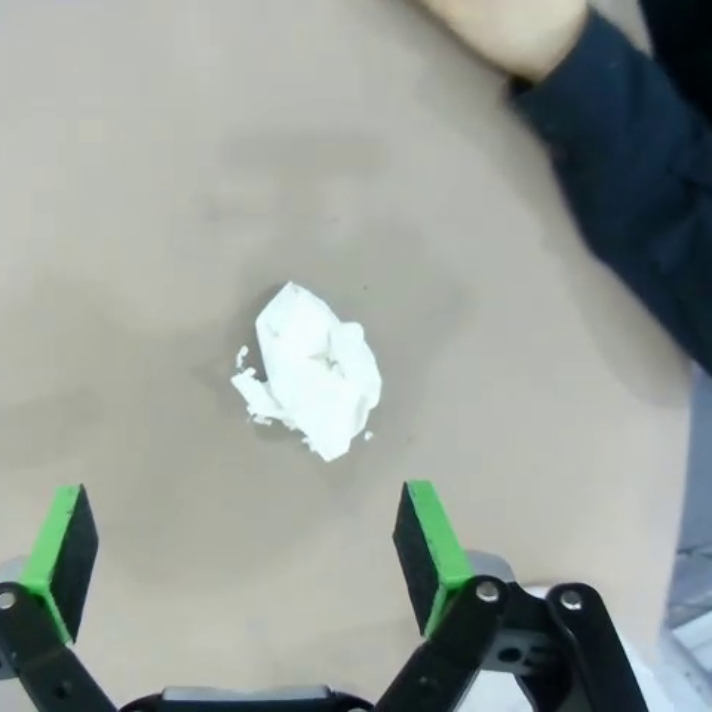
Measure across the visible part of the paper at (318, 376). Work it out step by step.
Actual span ≈ 7.2 cm
Edge pixels: (258, 343), (374, 406)
Apparent span = √((374 − 258)² + (406 − 343)²) = 132 px
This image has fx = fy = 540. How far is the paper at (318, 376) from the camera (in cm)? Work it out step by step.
Depth = focal length × actual span ÷ apparent span = 540 × 7.2 ÷ 132 = 29.5 cm
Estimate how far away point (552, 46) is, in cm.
20.9
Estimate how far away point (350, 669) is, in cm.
34.4
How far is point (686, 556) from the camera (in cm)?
143.7
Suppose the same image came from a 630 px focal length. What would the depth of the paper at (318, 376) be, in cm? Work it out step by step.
Depth = focal length × actual span ÷ apparent span = 630 × 7.2 ÷ 132 = 34.4 cm
